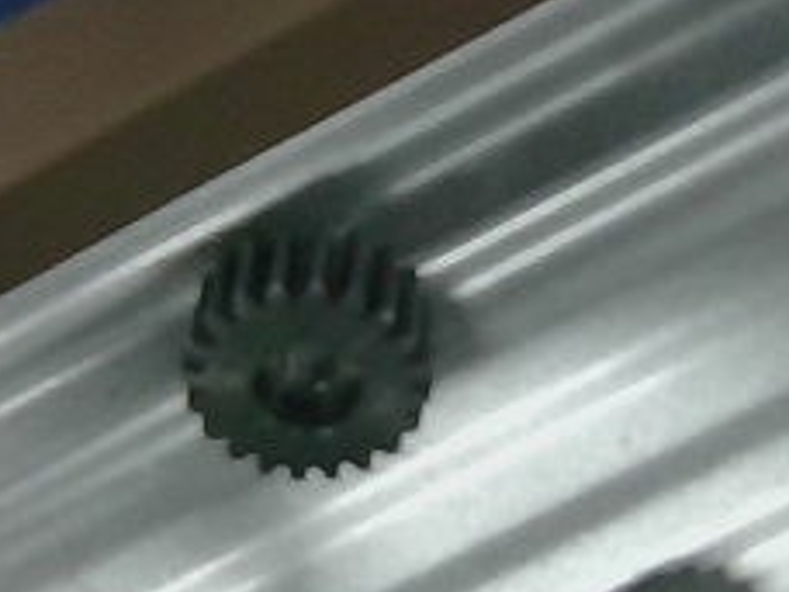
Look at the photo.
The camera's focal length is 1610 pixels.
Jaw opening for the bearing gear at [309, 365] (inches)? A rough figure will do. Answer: 1 inch
